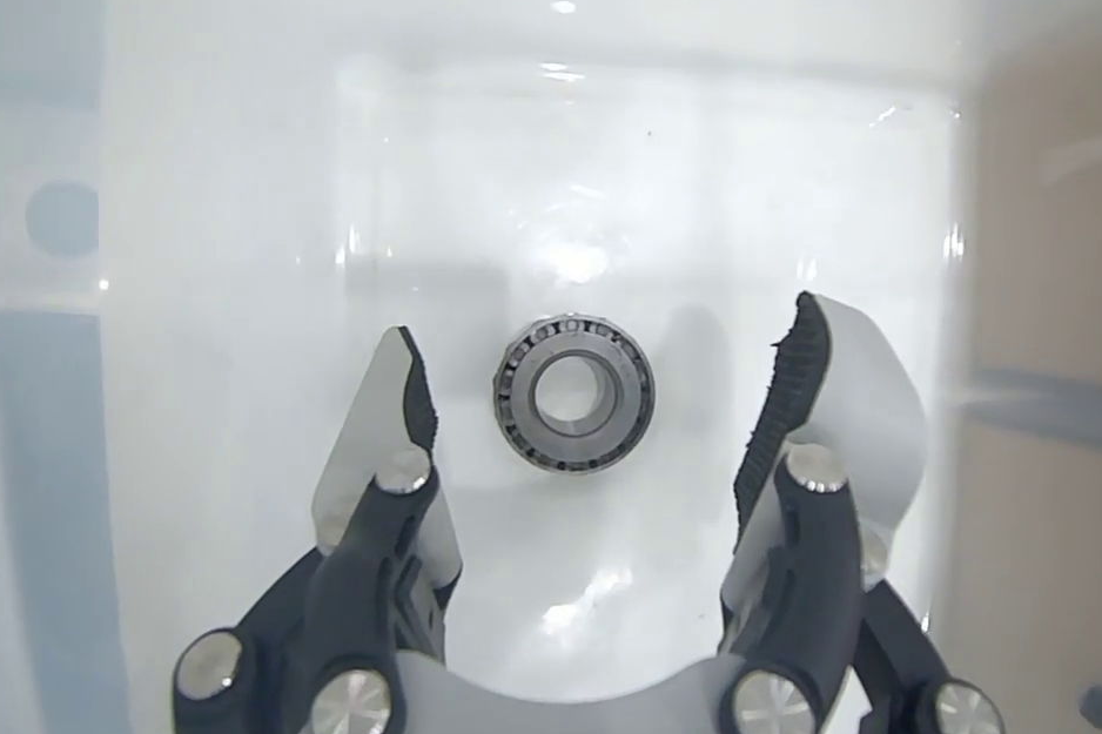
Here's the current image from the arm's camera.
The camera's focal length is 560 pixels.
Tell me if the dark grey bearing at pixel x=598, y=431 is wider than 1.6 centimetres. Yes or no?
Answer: yes
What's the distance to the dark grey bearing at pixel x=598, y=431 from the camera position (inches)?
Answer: Roughly 5.3 inches from the viewpoint.
